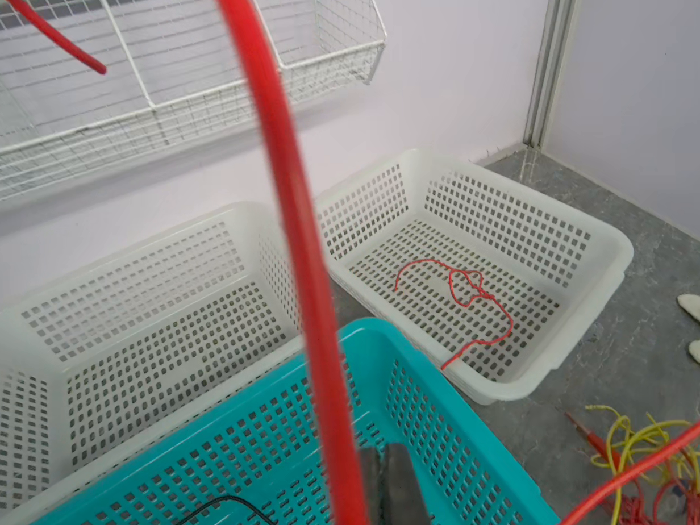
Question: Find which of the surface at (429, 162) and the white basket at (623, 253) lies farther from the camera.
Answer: surface at (429, 162)

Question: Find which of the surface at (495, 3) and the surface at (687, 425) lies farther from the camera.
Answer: surface at (495, 3)

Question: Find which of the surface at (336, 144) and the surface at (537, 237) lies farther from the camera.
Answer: surface at (336, 144)

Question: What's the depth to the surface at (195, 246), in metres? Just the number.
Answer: 0.546

